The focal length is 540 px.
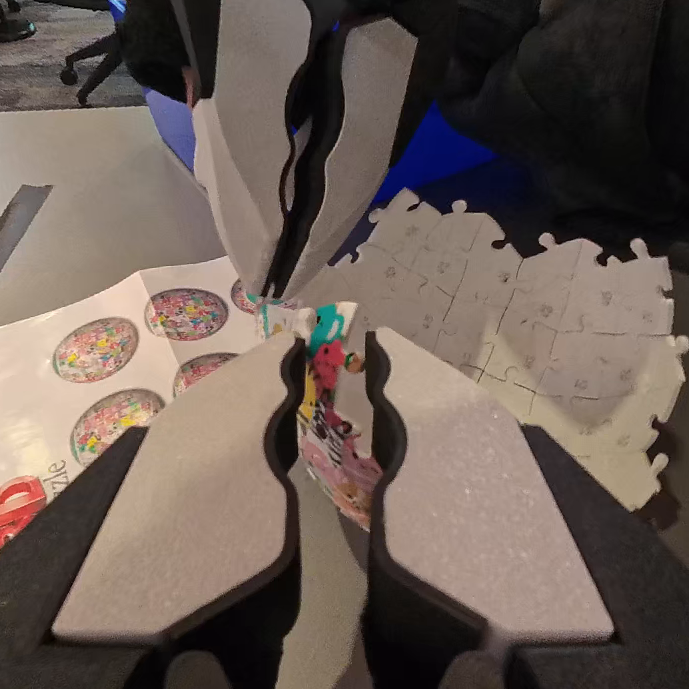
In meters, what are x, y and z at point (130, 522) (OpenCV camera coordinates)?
(-0.030, 0.026, 0.075)

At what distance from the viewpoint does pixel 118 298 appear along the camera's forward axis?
12.20 inches

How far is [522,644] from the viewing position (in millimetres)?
60

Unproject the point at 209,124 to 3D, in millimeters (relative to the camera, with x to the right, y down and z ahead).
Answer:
(-37, -59, 150)

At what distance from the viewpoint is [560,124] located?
0.29m

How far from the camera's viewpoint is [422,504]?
0.254ft

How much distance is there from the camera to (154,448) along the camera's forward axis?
0.09 metres

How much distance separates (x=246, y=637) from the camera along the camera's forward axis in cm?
6.8

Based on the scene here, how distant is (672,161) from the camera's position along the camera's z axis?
30.6cm

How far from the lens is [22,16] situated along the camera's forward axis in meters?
2.92

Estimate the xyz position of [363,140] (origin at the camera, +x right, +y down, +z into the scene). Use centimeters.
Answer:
(0.6, -6.2, 17.0)

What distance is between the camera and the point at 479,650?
0.06 meters
